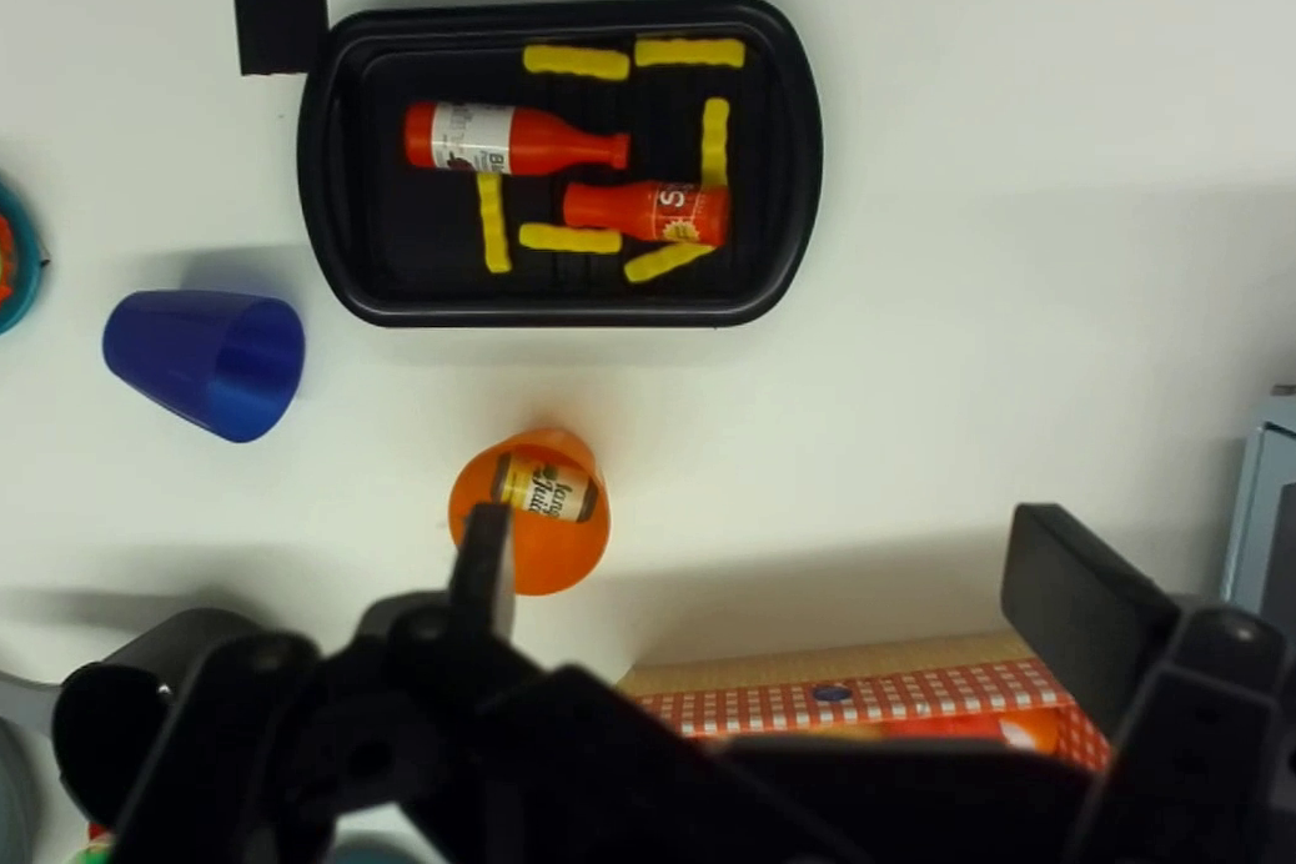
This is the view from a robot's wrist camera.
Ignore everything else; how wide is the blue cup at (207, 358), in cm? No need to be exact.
7 centimetres.
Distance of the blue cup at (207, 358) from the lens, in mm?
444 millimetres.
